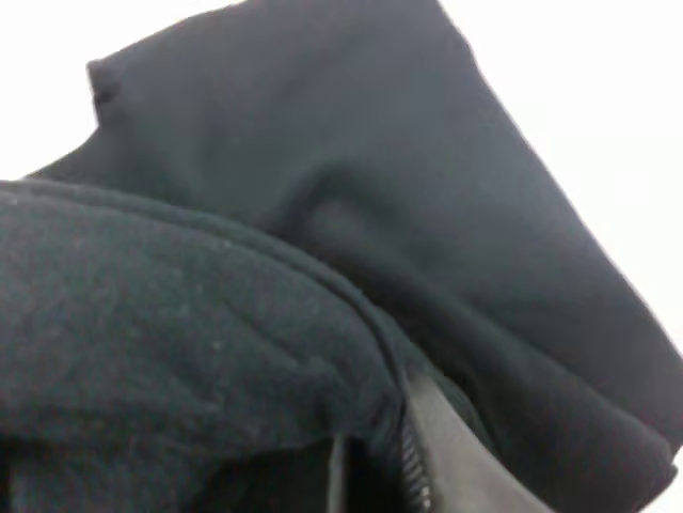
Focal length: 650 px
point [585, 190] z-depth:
27.3 cm
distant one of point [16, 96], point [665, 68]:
point [665, 68]
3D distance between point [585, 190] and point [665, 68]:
7.5 cm
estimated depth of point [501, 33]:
28.3 cm
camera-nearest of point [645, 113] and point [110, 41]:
point [110, 41]
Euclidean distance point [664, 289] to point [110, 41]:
24.0 cm
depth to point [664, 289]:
26.9 cm
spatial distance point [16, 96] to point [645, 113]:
25.6 cm
